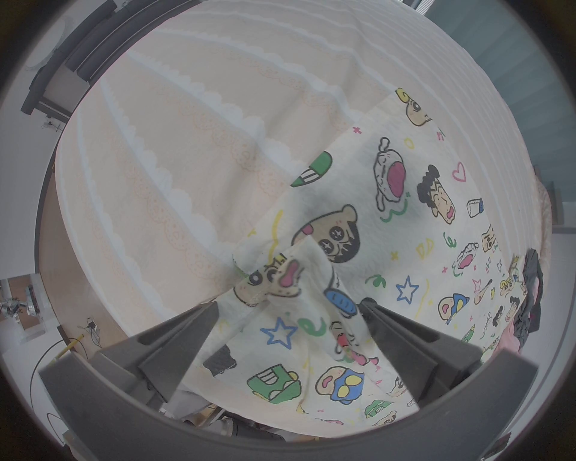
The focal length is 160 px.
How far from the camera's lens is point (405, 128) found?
0.104 meters

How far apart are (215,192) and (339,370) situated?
6.70 inches

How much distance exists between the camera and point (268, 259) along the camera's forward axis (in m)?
0.101

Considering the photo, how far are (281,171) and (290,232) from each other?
0.140 ft

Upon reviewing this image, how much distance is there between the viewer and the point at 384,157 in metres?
0.105

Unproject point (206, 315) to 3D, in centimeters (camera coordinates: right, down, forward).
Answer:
(-4.6, 4.8, 7.5)

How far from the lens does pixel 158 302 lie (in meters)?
0.099

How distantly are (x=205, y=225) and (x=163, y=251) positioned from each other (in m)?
0.043

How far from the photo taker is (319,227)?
0.103 metres

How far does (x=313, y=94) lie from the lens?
4.14 inches

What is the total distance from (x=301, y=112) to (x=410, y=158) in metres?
0.101

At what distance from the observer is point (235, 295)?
0.095 metres

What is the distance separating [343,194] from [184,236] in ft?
0.386

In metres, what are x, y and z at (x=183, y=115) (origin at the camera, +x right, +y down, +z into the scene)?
(-0.091, -0.101, 0.102)

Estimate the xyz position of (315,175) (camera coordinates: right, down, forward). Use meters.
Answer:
(0.019, -0.038, 0.104)

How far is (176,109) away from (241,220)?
0.127m

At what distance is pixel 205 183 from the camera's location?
10.2 centimetres

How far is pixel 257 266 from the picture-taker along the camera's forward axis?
0.100m
